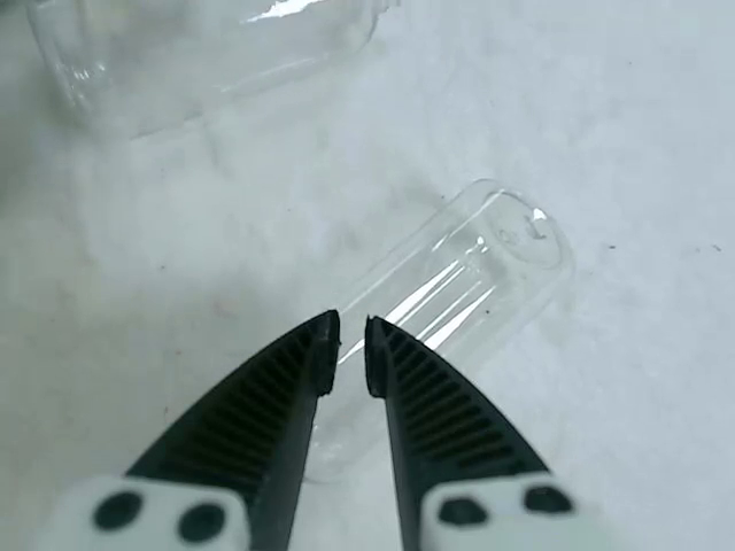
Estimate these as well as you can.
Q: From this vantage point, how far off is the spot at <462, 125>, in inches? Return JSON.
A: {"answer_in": 7.4}
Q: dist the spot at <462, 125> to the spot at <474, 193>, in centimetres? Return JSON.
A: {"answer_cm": 2.6}
